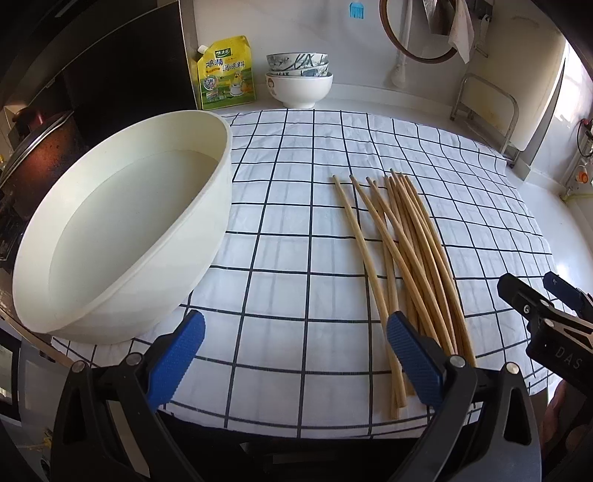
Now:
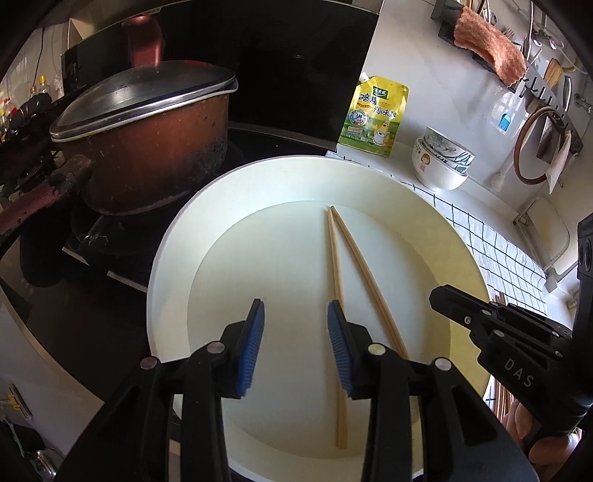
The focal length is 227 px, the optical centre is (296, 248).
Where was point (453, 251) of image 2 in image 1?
[220, 135]
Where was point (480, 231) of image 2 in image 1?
[364, 122]
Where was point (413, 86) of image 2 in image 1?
[251, 32]
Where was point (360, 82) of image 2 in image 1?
[201, 54]
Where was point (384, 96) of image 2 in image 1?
[228, 54]
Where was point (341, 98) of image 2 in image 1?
[181, 76]
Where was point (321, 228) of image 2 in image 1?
[130, 176]
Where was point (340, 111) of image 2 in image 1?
[185, 86]
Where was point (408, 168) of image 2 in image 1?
[276, 102]
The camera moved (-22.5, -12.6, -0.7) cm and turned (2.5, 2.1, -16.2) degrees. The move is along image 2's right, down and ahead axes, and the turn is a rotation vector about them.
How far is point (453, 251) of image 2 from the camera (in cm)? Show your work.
Same point in image 1: (220, 135)
Lens distortion: too large to triangulate
Depth by eye ~ 20.8 cm
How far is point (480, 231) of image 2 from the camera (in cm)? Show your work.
Same point in image 1: (364, 122)
Lens distortion: too large to triangulate
Depth by eye ~ 35.5 cm
